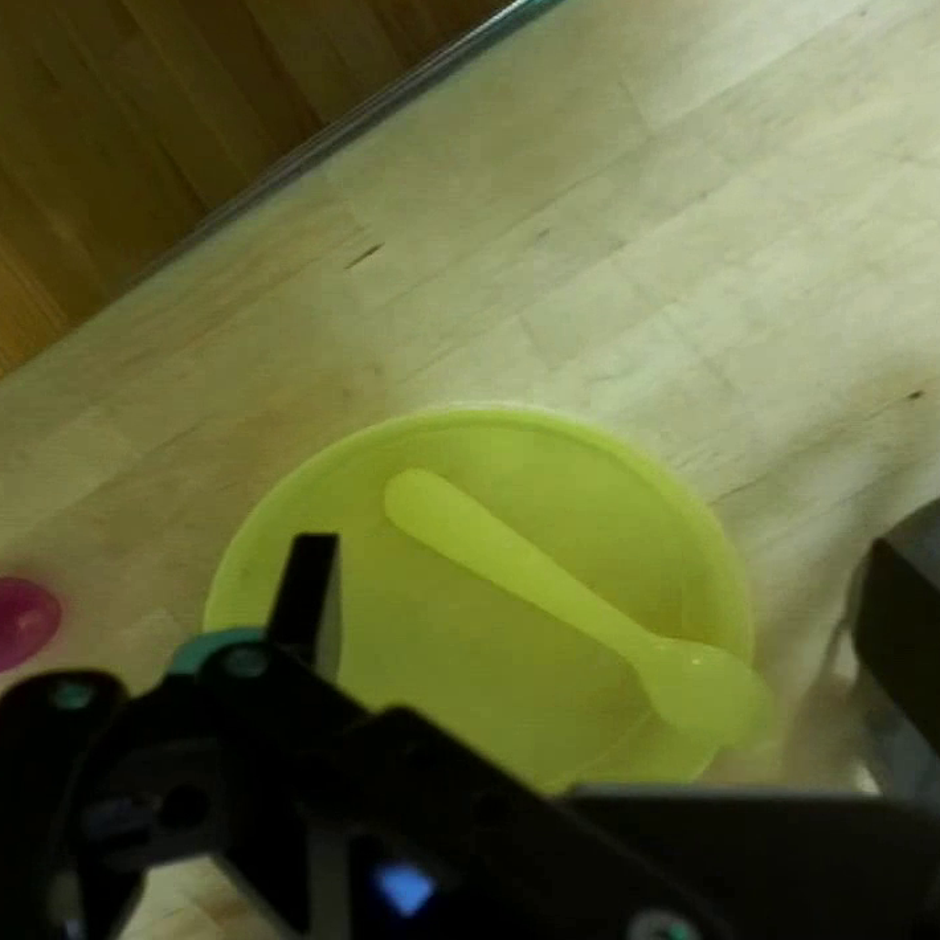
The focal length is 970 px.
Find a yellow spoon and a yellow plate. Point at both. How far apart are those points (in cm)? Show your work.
Yellow spoon: pixel (542, 580), depth ≈ 33.5 cm
Yellow plate: pixel (453, 636), depth ≈ 34.5 cm
Difference in the image plane ≈ 3.7 cm
Depth difference = 34.5 - 33.5 = 1.0 cm
Distance = √(difference in the image plane² + depth difference²) = √(3.7² + 1.0²) = 3.8 cm
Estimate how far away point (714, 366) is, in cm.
30.8
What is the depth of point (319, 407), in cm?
31.1
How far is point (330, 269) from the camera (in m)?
0.293
